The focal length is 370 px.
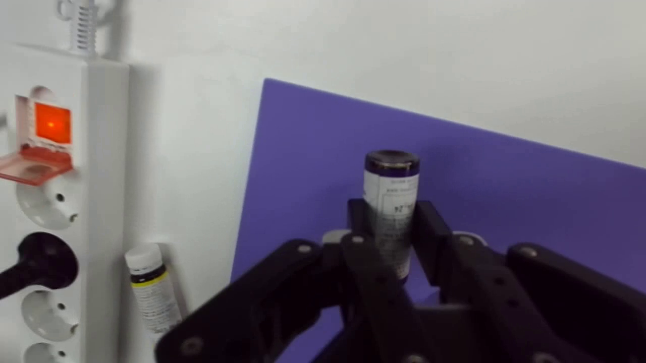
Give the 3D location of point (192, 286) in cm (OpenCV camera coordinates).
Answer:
(-9.9, 7.6, 27.3)

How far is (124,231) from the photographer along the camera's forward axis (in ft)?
0.872

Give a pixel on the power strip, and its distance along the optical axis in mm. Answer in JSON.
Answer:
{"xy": [105, 201], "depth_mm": 237}

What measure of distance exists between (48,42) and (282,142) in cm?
15.7

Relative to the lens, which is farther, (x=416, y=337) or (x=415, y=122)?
(x=415, y=122)

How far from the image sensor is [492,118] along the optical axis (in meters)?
0.218

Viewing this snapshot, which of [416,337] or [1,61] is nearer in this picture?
[416,337]

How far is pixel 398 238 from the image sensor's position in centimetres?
16.5

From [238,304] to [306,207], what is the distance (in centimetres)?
15.3

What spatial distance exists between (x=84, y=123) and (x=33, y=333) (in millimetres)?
153

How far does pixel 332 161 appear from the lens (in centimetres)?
23.5

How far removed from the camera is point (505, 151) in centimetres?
22.2

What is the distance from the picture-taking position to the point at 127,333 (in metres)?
0.291

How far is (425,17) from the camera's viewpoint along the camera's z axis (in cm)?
20.7

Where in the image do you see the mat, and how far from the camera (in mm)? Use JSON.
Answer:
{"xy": [307, 162], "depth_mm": 237}

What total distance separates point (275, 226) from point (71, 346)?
0.540 feet

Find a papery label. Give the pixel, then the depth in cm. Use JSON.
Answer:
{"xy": [393, 194], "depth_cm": 15.9}

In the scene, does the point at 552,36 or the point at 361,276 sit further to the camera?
the point at 552,36

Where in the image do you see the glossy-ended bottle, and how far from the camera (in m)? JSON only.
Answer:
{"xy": [392, 169], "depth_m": 0.157}

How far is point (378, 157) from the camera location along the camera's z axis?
0.539 ft

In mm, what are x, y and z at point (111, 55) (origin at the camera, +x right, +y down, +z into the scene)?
(-133, -80, 231)
